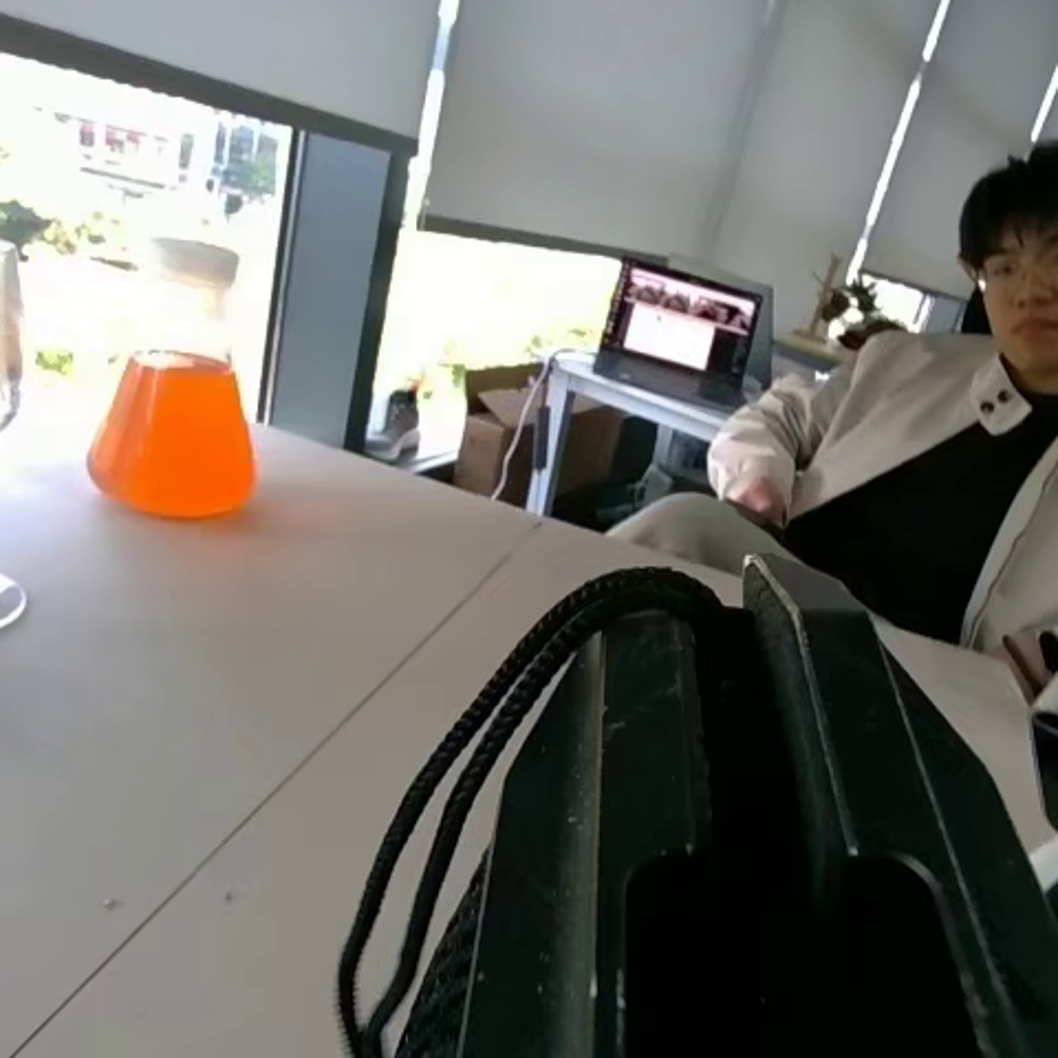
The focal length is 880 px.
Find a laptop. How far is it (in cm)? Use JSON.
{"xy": [679, 329], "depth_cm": 163.8}
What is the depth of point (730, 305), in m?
1.612
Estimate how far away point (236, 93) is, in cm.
94.8
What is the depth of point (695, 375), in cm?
164.7
